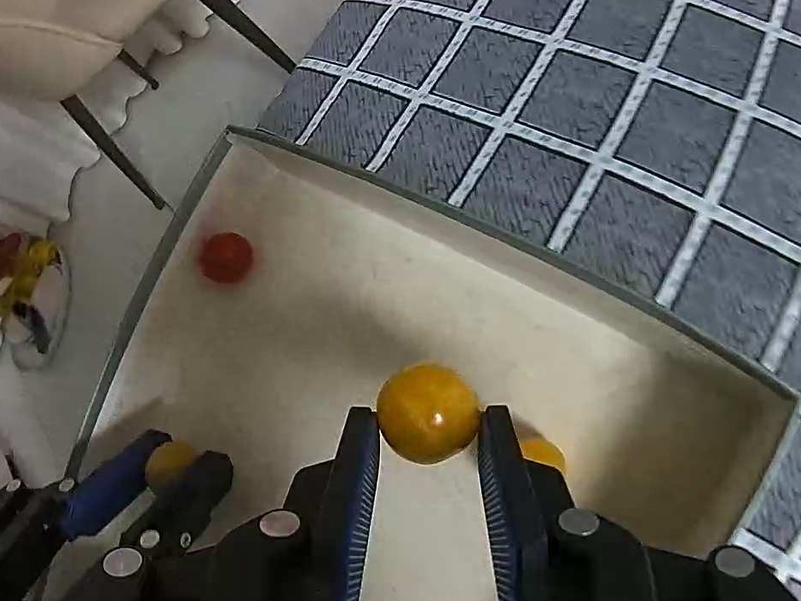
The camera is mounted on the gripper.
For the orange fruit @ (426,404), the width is 2.2 cm.
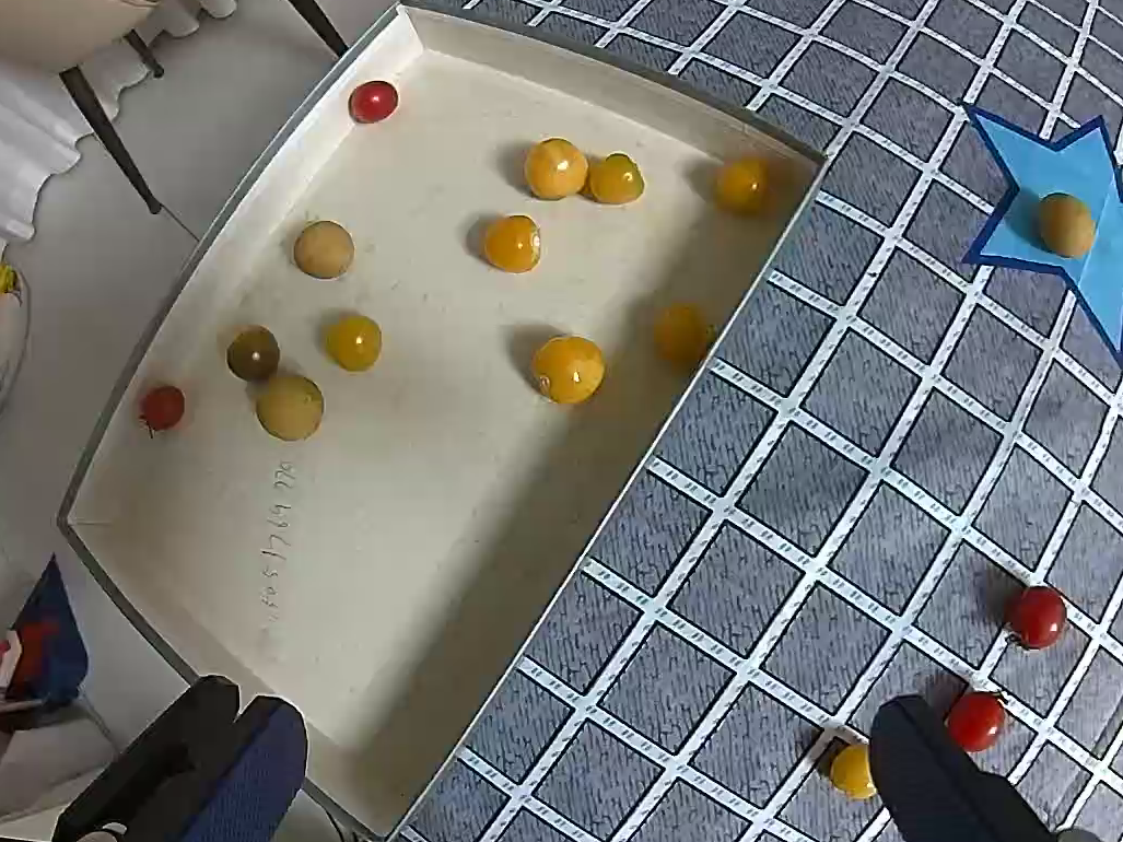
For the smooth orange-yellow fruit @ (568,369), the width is 2.5 cm.
